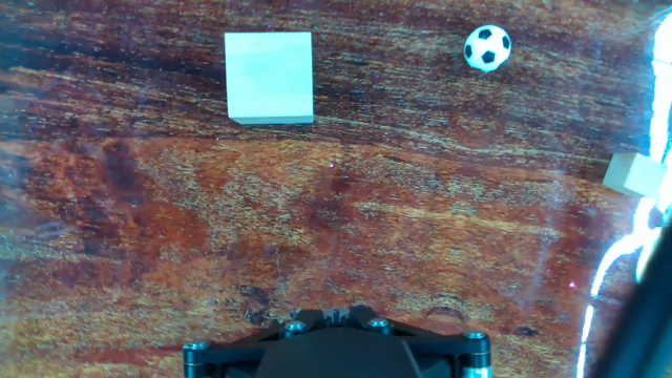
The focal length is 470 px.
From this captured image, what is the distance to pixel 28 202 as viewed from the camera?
395 millimetres

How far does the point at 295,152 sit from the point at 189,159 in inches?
3.50

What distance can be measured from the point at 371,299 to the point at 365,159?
12.4 centimetres

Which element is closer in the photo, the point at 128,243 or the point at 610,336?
the point at 128,243

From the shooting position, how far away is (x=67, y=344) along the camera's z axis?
1.329 ft

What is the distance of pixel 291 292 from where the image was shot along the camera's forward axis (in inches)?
16.23

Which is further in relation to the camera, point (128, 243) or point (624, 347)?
point (624, 347)

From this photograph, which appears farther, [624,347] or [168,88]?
[624,347]

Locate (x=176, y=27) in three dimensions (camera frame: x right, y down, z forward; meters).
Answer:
(-0.134, -0.137, 0.390)

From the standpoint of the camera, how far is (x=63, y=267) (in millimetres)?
400

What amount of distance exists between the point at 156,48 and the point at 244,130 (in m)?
0.096

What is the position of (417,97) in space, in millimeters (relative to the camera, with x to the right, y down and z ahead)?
(66, -84, 407)

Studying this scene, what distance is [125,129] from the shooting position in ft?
1.294

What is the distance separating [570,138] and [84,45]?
41.7 cm

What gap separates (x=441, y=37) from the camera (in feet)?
1.326

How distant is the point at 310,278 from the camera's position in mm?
412

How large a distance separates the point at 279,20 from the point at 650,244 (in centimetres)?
38.1

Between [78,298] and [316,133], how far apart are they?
0.245 m

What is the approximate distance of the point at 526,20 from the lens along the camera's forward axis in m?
0.407

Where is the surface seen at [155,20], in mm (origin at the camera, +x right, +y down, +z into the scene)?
(-150, -143, 389)

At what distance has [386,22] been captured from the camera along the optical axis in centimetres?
40.1
